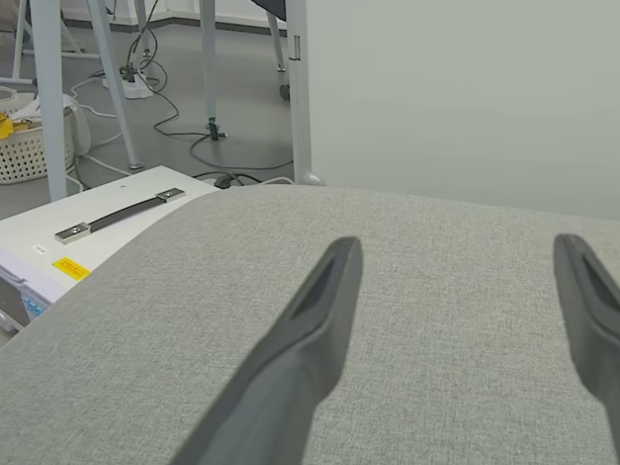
Which is farther away in this picture, the surface at [393, 463] or the surface at [573, 157]?
the surface at [573, 157]
Which is farther away in this picture, the surface at [173, 148] or the surface at [70, 443]?
the surface at [173, 148]
Which is farther away in this picture, the surface at [186, 3] or the surface at [298, 362]?
the surface at [186, 3]
What's the range from the camera to the surface at [427, 169]?
66.3 cm
What's the spatial distance between the surface at [298, 362] and the surface at [186, 3]?
282.7 cm
